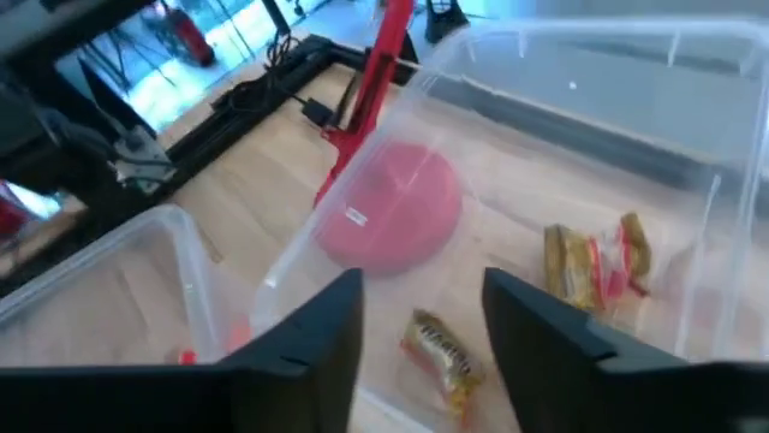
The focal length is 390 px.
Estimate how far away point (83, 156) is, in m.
0.444
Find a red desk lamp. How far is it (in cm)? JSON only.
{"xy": [388, 226], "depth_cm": 35.0}
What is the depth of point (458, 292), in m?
0.319
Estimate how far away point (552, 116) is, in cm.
39.3
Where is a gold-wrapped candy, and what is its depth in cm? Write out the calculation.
Location: (430, 344)
Edge pixels: (412, 318), (470, 396)
Span in the image = √((470 - 412)² + (396 - 318)²) = 97 px
Actual span ≈ 7.0 cm
Depth = focal length · actual span / span in the image = 390 · 7.0 / 97 = 28.1 cm
